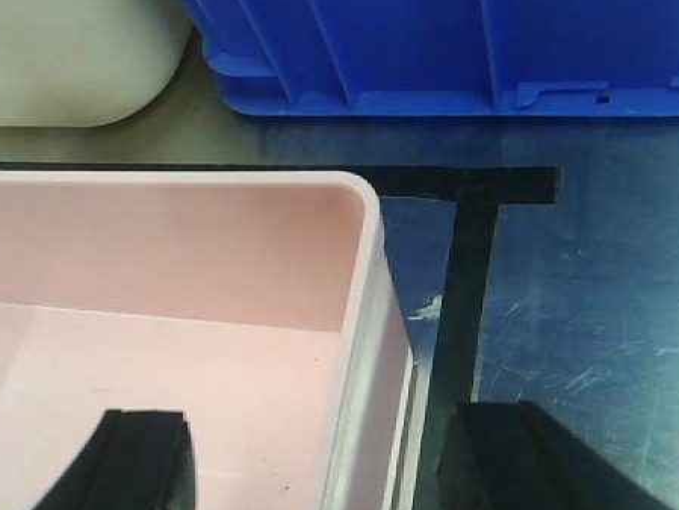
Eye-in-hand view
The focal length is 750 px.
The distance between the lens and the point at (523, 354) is 28.6 centimetres.
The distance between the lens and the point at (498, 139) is 33.6 centimetres.
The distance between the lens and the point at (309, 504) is 18.2 centimetres.
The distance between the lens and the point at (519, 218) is 31.5 centimetres.
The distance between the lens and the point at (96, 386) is 32.2 centimetres.
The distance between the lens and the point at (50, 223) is 27.6 centimetres.
